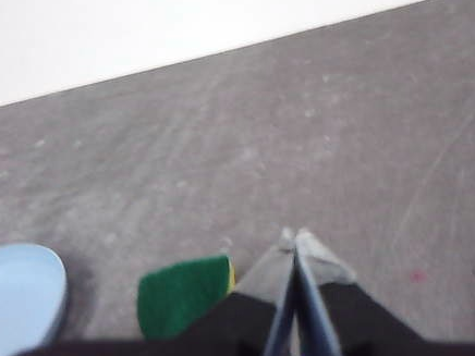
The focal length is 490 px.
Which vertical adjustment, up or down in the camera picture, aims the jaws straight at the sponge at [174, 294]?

Down, in the image.

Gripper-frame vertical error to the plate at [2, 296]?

Shift 199 mm down.

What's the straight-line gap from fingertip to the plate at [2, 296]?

399 mm in a straight line.

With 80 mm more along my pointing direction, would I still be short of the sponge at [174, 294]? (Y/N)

Y.

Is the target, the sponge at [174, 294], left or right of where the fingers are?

Left, I think.

